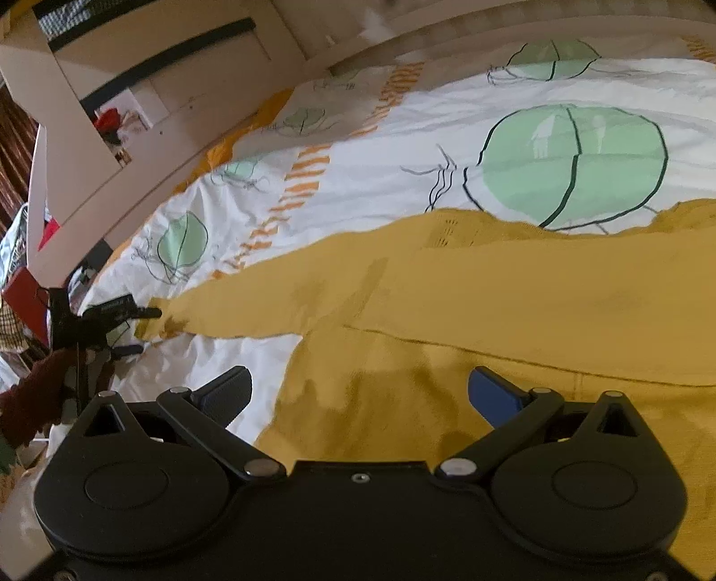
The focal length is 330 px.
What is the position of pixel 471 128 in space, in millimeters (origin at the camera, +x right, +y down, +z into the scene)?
(141, -212, 376)

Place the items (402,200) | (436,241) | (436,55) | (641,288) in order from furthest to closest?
(436,55) > (402,200) > (436,241) > (641,288)

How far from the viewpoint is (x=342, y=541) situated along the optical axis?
40mm

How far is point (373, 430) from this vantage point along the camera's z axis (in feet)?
0.588

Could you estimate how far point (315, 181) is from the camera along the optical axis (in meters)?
0.523

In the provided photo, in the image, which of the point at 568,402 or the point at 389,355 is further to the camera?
the point at 389,355

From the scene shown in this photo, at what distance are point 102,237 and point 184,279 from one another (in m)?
0.425

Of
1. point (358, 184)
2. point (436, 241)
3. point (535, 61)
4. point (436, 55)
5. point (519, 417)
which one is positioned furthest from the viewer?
point (436, 55)

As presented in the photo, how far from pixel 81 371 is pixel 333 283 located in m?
0.326

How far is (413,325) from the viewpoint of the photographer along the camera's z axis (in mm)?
220

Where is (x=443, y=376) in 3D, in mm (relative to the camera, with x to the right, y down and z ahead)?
(47, 48, 183)

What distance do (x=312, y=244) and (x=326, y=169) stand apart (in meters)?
0.216

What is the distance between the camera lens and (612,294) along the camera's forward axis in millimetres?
155

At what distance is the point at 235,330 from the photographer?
0.323m

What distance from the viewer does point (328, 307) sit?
0.276 metres

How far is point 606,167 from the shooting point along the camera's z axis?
0.740 feet

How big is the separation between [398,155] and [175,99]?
0.815 meters

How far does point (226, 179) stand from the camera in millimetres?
656

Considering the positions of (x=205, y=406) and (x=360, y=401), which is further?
(x=360, y=401)

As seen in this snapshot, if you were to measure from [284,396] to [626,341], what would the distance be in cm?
22.1

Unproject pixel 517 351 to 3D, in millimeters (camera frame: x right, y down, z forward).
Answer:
(86, 32, 169)

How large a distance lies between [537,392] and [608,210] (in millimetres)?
216

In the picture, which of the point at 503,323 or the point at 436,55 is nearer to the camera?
the point at 503,323
